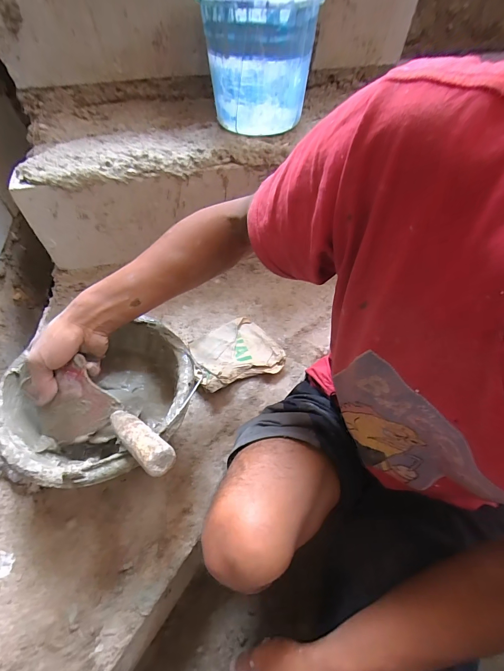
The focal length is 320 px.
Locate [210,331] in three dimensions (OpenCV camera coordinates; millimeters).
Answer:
(-90, -9, 696)

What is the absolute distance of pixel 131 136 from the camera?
650mm

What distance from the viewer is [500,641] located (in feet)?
1.072

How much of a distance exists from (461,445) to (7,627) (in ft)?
1.883

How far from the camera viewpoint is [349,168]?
21.9 centimetres

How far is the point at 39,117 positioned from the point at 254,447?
837 mm

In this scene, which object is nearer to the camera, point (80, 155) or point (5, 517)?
point (5, 517)

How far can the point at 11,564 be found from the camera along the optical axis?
447 millimetres

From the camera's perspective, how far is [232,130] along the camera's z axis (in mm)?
644

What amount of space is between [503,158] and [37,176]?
67.9 centimetres

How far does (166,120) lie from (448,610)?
960 mm

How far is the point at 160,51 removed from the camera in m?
0.687

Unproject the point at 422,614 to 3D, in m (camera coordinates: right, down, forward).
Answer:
(0.189, 0.310, 0.357)

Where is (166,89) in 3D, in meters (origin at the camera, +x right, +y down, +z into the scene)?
(-0.195, -0.564, 0.735)

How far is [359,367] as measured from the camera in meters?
0.311

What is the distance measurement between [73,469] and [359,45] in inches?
38.89

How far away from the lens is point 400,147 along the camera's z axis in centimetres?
19.3

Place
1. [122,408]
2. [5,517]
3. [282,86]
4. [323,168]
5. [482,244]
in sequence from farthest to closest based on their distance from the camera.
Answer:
[282,86], [5,517], [122,408], [323,168], [482,244]

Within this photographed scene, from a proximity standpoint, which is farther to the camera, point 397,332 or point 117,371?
point 117,371

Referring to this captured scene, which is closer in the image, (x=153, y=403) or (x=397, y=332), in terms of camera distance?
(x=397, y=332)

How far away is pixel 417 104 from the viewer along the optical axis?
185mm

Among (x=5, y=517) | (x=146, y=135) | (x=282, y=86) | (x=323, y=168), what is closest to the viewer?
(x=323, y=168)

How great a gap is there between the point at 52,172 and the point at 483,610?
864 millimetres
